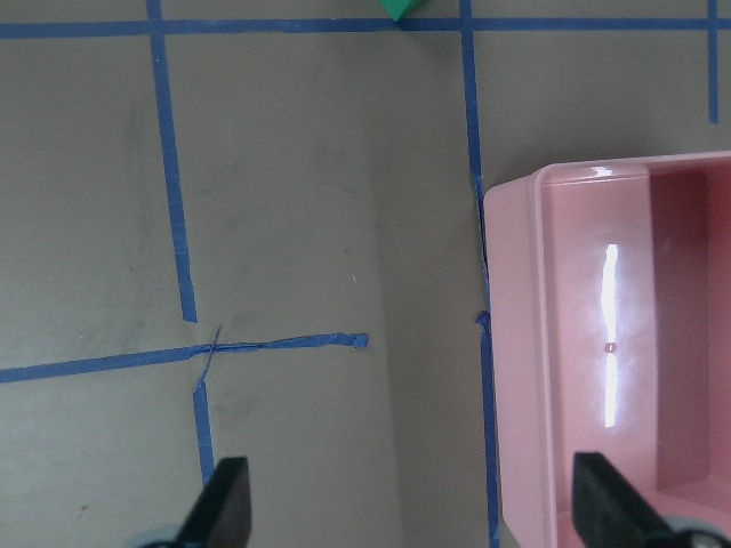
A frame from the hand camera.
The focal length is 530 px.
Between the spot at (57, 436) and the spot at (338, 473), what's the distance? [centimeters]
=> approx. 21.4 centimeters
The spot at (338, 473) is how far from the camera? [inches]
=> approx. 17.2 inches
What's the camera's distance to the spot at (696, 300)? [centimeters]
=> approx. 48.8 centimeters
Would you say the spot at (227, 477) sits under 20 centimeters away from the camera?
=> yes
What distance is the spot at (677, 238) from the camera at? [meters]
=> approx. 0.477 meters
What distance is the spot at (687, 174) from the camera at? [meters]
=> approx. 0.472 meters
